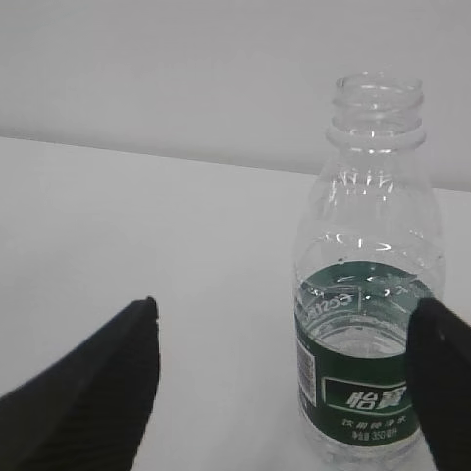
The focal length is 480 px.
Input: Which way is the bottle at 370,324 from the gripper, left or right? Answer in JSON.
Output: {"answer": "right"}
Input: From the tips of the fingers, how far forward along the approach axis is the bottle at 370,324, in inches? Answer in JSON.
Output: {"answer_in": 1.9}
